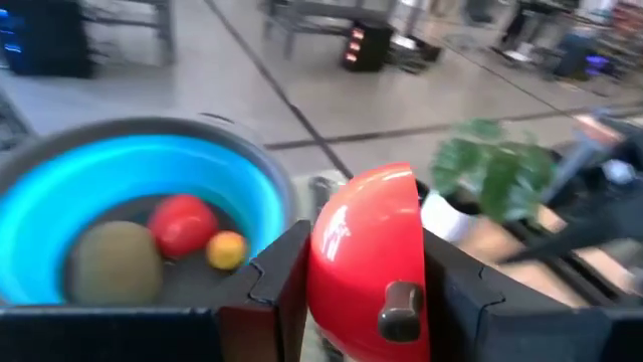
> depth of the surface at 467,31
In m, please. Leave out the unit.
5.14
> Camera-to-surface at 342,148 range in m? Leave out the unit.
2.42
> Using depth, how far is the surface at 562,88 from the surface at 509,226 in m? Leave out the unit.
5.47
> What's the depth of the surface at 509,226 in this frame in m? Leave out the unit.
0.66
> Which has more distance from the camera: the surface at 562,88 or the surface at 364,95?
surface at 562,88
